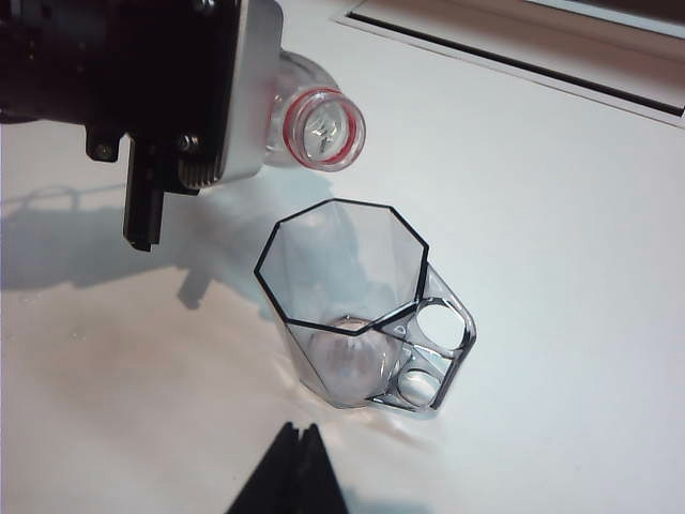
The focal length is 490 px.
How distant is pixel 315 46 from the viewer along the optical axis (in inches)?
21.14

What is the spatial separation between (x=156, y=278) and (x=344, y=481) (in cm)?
18.7

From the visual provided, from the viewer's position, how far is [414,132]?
1.455ft

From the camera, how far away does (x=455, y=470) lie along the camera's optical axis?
0.859 feet

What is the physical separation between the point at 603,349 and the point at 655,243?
0.375ft

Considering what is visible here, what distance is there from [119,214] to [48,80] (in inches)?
7.50

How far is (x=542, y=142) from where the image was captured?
1.430 ft

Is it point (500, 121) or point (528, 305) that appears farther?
point (500, 121)

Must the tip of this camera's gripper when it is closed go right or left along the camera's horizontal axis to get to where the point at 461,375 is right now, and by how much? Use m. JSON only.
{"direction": "right", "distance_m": 0.077}

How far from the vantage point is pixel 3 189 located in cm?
39.6

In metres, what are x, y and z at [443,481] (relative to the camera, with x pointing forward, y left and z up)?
(0.258, -0.050, -0.119)

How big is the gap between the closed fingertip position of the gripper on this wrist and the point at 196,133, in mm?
134

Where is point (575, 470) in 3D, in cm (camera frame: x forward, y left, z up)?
(26.2, -12.1, -11.5)

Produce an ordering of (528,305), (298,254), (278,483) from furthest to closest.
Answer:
(528,305), (298,254), (278,483)

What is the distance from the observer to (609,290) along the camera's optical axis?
1.106 ft

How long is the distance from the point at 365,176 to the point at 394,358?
0.201m

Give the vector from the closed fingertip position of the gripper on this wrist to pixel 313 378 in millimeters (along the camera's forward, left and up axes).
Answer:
(167, 10, -29)

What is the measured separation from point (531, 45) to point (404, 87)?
154 mm

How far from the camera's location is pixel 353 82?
19.40 inches

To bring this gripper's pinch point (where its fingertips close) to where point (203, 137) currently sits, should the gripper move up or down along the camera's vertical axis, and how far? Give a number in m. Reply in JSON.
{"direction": "up", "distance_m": 0.082}

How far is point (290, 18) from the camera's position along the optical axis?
574mm

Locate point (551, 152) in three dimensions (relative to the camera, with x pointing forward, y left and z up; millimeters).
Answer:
(428, -178, 90)

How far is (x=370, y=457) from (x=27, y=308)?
247 millimetres

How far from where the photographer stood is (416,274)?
0.227m

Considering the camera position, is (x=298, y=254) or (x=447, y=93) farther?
(x=447, y=93)

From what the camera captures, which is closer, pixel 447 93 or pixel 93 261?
pixel 93 261

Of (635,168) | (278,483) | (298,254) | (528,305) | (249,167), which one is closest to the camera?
(278,483)
